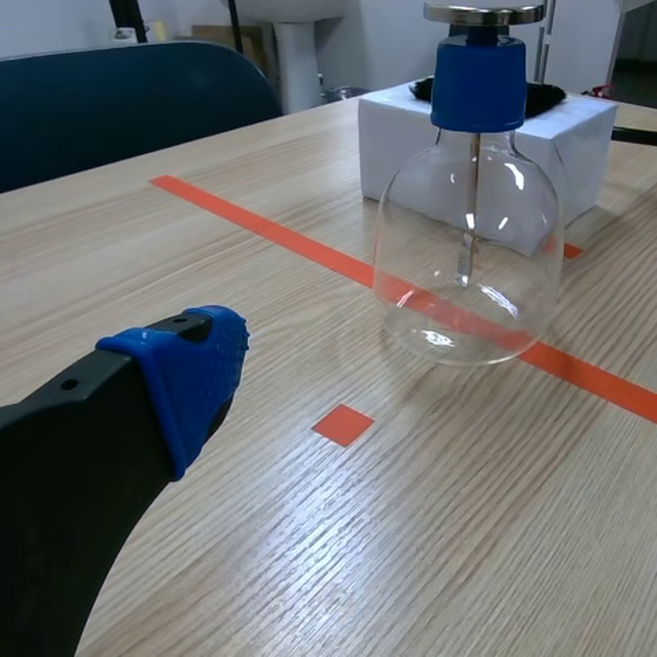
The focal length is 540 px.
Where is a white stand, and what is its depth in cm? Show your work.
Position in the image: (297, 54)
Endpoints: (279, 68), (316, 65)
Apparent size = √((316 - 279)² + (68 - 65)²) = 37 px
Actual size ≈ 15.1 cm
Distance from the camera = focal length · actual size / apparent size = 540 · 15.1 / 37 = 220.4 cm
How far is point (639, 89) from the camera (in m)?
3.412
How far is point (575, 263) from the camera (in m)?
0.359
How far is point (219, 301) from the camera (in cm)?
31.2
